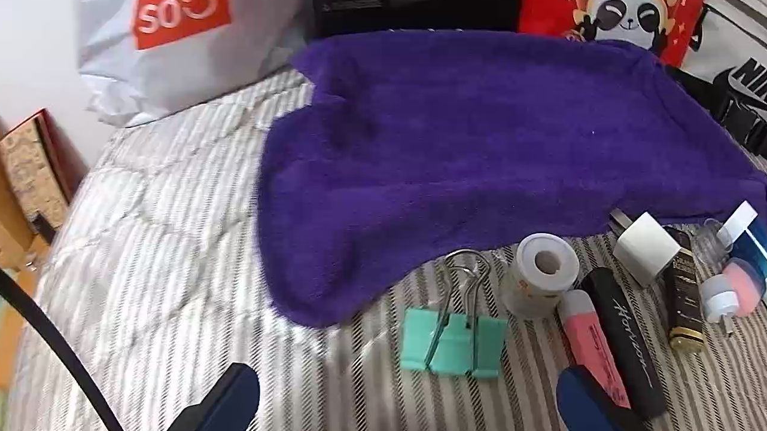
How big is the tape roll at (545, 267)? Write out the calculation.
Real size: about 4.0 cm
Edges: (524, 319), (558, 236)
Size in pixels = sqrt((558 - 524)^2 + (319 - 236)^2) = 90 px
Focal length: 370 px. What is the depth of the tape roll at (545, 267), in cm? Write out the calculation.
Depth = focal length * real size / size in pixels = 370 * 4.0 / 90 = 16.4 cm
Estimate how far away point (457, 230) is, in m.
0.17
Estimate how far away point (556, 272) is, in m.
0.14
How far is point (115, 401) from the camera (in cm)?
13.2
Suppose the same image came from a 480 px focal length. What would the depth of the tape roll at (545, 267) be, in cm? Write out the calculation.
Depth = focal length * real size / size in pixels = 480 * 4.0 / 90 = 21.3 cm
